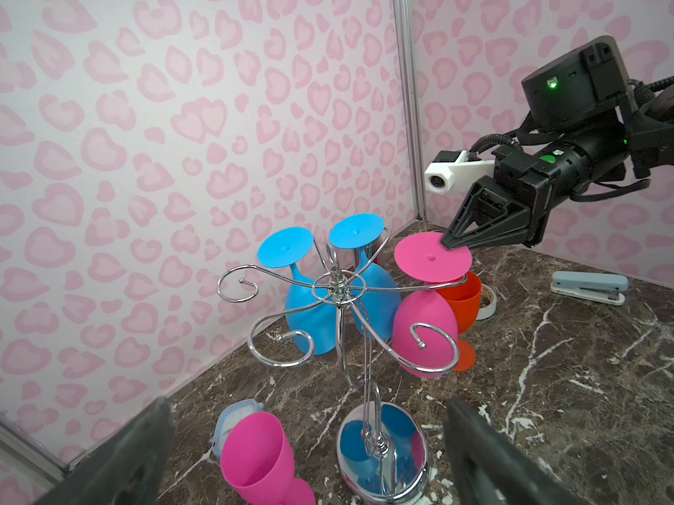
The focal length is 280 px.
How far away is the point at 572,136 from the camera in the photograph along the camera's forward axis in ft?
1.071

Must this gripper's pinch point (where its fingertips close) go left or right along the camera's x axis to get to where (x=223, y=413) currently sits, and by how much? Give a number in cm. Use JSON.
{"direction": "left", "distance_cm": 21.3}

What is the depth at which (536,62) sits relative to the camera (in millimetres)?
662

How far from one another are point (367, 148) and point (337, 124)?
13.0 cm

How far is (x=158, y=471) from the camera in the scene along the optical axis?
8.0 cm

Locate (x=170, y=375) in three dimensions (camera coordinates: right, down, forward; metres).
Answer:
(-0.417, 0.287, 0.661)

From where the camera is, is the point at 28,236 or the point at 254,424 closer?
the point at 254,424

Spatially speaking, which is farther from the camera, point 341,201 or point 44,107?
point 341,201

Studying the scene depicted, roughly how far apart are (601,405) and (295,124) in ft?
2.467

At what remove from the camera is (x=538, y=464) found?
16.63 inches

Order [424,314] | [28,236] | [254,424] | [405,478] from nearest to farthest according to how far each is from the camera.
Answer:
1. [424,314]
2. [254,424]
3. [405,478]
4. [28,236]

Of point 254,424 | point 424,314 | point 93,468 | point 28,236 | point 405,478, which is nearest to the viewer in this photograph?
point 93,468

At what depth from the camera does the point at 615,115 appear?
0.319 meters

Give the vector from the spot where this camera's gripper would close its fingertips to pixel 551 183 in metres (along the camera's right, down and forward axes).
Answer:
(0.205, -0.110, 0.190)

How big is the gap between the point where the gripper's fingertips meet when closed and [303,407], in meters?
0.518

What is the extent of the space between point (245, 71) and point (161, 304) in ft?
1.726

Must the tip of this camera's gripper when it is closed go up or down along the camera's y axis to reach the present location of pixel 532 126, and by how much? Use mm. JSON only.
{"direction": "up", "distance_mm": 183}

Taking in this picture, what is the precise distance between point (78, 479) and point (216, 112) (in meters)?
0.657

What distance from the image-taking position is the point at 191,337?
672 millimetres

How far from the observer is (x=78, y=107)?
1.466 feet

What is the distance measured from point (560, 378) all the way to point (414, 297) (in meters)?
0.340

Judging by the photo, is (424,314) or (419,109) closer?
(424,314)

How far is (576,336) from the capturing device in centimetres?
56.4

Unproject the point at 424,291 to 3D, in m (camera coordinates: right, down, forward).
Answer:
(0.101, 0.043, 0.352)

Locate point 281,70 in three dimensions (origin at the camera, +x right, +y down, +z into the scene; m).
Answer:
(-0.133, -0.397, 0.650)

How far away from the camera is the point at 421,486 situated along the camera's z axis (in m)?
0.413

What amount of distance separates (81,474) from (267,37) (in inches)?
29.52
